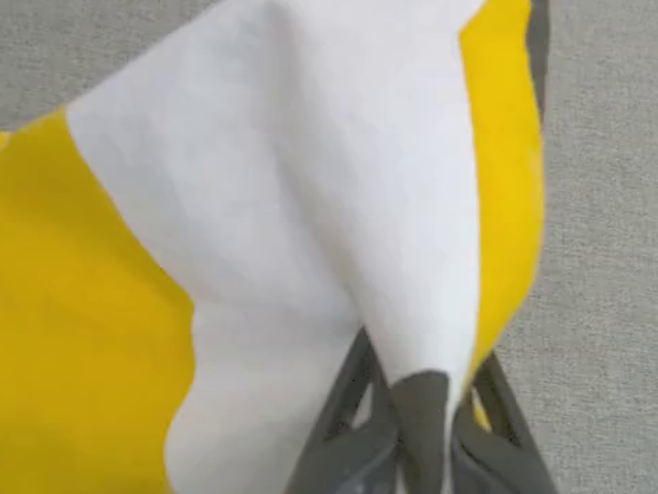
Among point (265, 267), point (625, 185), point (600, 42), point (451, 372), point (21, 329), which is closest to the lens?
point (451, 372)

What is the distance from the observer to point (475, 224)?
8.6cm

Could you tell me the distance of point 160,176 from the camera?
10.9 cm

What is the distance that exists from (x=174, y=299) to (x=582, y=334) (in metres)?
0.17

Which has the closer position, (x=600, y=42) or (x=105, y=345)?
(x=105, y=345)

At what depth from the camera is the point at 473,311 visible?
0.09m

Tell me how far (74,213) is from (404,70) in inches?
2.61

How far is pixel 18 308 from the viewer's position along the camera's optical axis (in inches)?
5.04

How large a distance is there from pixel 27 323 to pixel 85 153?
1.35 inches

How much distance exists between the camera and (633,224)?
0.27 m

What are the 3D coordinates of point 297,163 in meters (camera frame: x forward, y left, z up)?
(0.095, 0.004, 0.011)

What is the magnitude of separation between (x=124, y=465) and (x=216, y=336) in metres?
0.03

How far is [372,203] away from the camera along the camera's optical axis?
0.284 feet

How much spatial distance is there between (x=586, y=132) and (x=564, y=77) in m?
0.03

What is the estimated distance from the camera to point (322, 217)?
9.3 centimetres

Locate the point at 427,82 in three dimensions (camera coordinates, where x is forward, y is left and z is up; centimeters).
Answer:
(9.0, -1.3, 2.1)

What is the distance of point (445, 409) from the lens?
0.262 ft

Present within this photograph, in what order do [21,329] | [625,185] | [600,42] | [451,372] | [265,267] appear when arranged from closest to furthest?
[451,372] < [265,267] < [21,329] < [625,185] < [600,42]

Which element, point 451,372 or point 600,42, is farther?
point 600,42

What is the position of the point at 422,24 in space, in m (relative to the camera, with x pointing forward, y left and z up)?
(0.092, -0.013, 0.030)

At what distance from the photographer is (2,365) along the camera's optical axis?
12.6cm

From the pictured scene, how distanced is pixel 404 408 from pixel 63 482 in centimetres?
7.1

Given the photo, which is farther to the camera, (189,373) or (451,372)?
(189,373)
